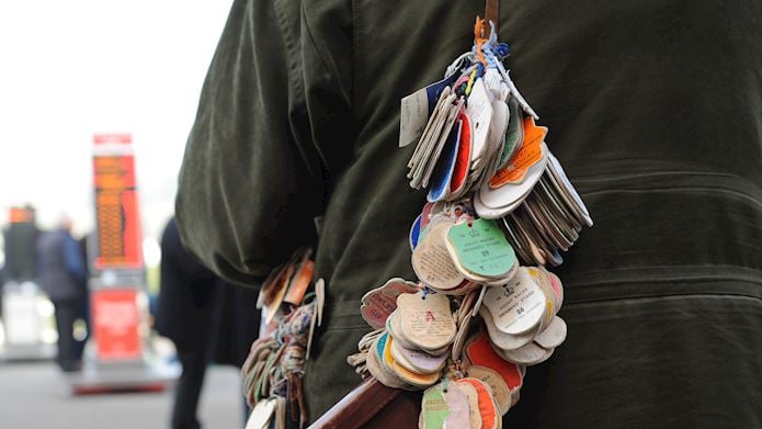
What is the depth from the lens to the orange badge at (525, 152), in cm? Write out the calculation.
Edge pixels: (531, 118), (492, 189)
Real span across the view ≈ 9.7 cm
Span in the image = √((531 - 492)² + (189 - 118)²) = 81 px
Focal length ≈ 950 px
Distance = focal length · real span / span in the image = 950 · 9.7 / 81 = 113.8 cm
